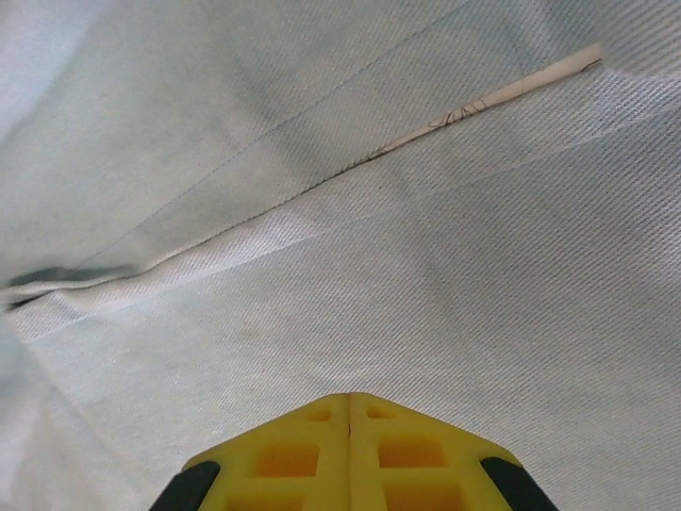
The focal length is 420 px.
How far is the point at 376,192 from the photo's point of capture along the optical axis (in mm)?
136

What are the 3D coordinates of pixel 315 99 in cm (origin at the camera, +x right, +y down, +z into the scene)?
(-0.9, -4.9, 13.1)

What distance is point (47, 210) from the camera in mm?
194

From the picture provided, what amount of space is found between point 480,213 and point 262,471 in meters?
0.095

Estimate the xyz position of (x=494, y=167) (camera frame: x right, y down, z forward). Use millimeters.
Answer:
(44, -26, 121)

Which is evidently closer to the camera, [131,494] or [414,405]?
[414,405]

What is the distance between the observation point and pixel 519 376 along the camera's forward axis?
5.69 inches

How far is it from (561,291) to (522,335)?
0.020 meters

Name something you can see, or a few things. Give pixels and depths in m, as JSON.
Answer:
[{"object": "cloth", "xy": [319, 265], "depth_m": 0.155}]

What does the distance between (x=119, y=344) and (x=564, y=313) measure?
0.677 feet

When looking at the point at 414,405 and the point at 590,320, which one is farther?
the point at 414,405

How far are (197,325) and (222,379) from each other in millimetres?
30

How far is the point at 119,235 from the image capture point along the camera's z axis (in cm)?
18.4

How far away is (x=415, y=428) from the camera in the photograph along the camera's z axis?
0.073m

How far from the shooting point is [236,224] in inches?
6.31

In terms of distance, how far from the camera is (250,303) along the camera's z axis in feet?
0.569

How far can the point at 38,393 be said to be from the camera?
10.37 inches

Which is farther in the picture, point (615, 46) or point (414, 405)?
point (414, 405)
